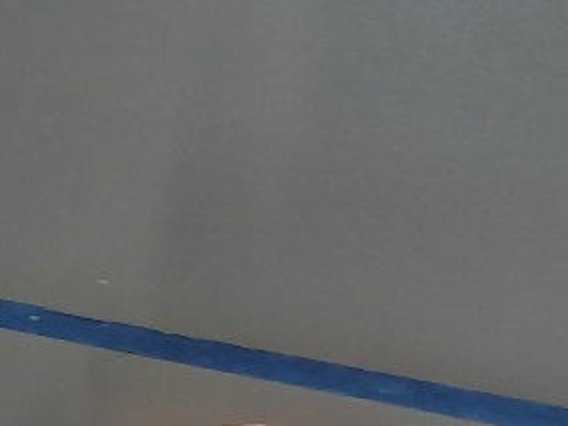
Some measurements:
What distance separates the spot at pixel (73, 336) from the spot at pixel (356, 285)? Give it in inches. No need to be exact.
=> The distance is about 4 inches.
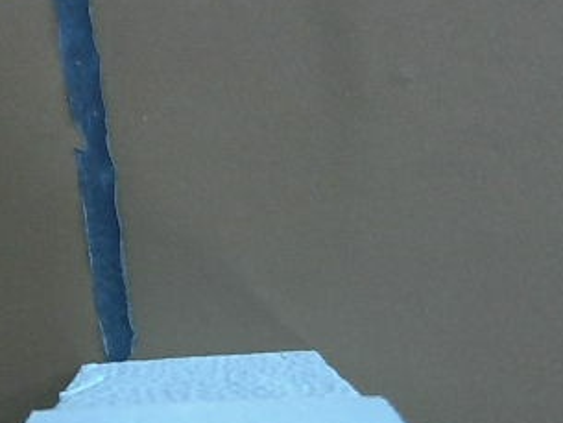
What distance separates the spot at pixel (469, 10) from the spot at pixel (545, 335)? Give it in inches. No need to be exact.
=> The distance is about 3 inches.
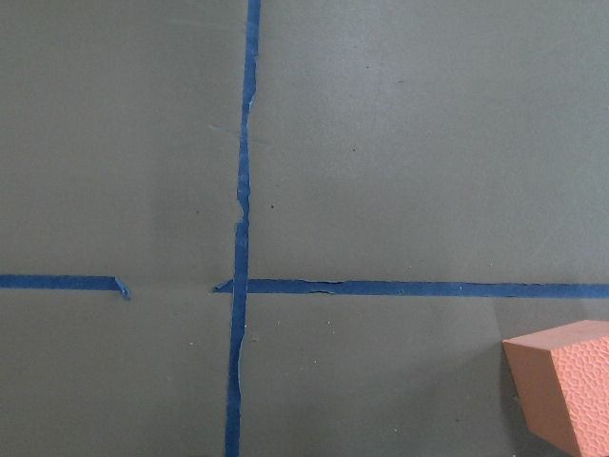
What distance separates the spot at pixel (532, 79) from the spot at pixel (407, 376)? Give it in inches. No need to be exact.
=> The distance is about 9 inches.
